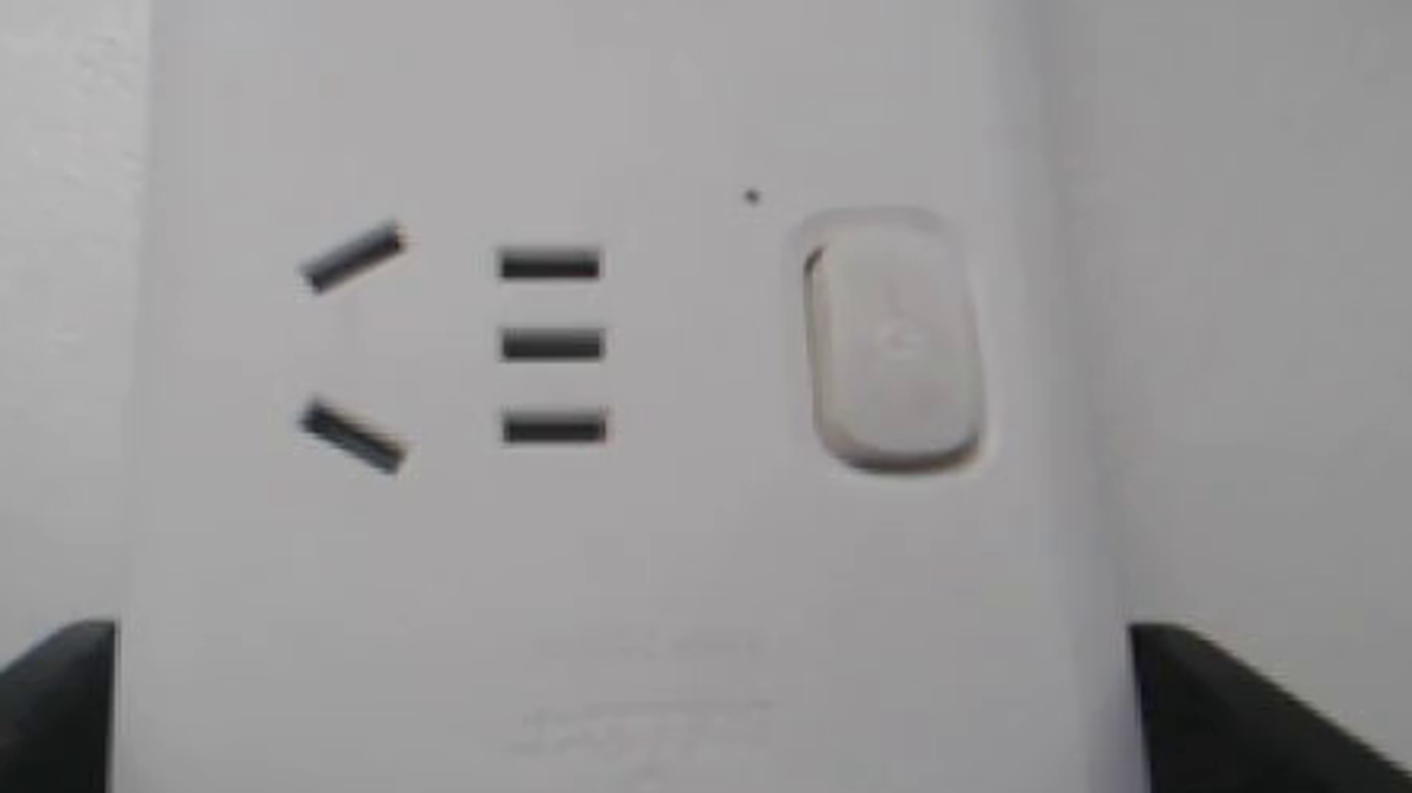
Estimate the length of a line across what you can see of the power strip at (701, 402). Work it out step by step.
Actual size ≈ 6.7 cm
Opposite edges: (138, 402), (1075, 402)
Size in the image = 1075 − 138 = 937 px
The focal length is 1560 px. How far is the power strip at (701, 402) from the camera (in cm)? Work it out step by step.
Distance = focal length × actual size ÷ size in the image = 1560 × 6.7 ÷ 937 = 11.2 cm
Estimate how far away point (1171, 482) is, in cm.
14.6
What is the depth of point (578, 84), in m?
0.12
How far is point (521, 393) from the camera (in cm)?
10.8
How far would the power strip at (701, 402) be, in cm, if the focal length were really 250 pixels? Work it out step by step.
Distance = focal length × actual size ÷ size in the image = 250 × 6.7 ÷ 937 = 1.8 cm
